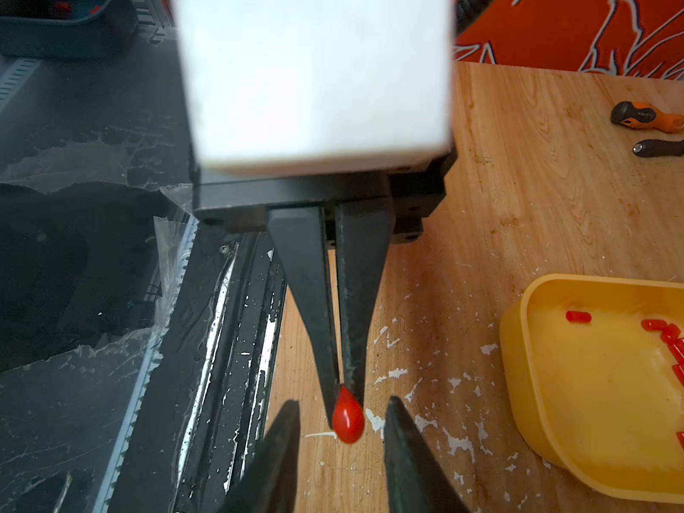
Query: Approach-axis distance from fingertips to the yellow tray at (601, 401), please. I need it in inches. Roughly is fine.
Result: 6 inches
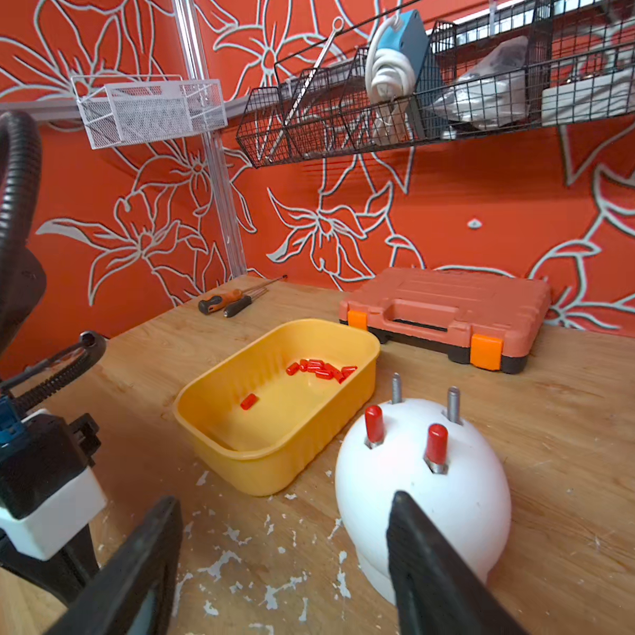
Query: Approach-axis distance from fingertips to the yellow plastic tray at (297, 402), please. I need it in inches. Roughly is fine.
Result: 12 inches
